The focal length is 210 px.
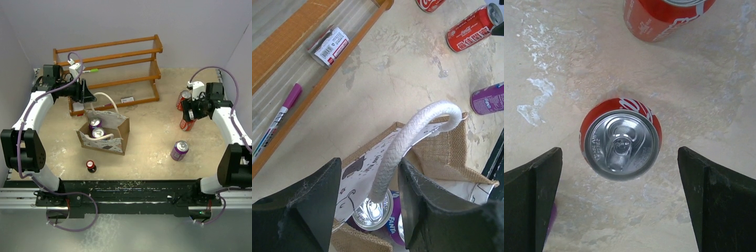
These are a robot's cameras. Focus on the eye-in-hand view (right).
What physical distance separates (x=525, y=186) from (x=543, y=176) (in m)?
0.021

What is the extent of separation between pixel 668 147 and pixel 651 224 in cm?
12.2

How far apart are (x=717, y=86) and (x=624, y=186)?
0.583 ft

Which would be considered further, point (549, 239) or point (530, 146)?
point (549, 239)

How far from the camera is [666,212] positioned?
299mm

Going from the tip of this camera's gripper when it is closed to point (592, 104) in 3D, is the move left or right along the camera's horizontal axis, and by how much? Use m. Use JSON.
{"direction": "left", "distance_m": 0.038}

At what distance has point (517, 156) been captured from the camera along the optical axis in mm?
261

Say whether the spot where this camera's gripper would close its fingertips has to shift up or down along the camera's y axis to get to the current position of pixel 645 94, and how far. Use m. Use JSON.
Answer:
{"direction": "up", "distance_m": 0.056}

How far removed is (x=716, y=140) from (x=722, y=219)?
209 mm

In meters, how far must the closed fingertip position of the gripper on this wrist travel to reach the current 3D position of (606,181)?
0.144

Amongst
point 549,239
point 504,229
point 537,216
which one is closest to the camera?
point 504,229

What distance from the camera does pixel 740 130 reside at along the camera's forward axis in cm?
27.8

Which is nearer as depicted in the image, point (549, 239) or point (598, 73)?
point (598, 73)

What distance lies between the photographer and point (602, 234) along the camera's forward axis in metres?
0.299

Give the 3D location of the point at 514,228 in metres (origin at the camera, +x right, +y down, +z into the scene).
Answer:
(-0.047, 0.041, 0.080)

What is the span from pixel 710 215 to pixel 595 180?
20.2cm

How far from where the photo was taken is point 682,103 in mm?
262

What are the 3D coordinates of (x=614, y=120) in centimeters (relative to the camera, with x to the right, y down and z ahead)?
(-1.1, -0.4, 14.2)

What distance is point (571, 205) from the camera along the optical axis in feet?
0.931

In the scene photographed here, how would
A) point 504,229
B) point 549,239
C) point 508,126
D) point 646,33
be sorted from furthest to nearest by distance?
1. point 549,239
2. point 508,126
3. point 646,33
4. point 504,229

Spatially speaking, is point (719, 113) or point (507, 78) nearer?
point (507, 78)

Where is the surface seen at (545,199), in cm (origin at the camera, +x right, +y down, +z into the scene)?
(-4.8, 4.2, 11.4)

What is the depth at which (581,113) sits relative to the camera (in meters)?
0.254

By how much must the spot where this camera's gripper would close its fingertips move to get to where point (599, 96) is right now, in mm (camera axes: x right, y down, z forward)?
(-30, -53, 102)

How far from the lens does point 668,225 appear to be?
30.5 centimetres

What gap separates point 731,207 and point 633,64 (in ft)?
0.656

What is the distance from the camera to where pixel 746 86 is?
26.4cm
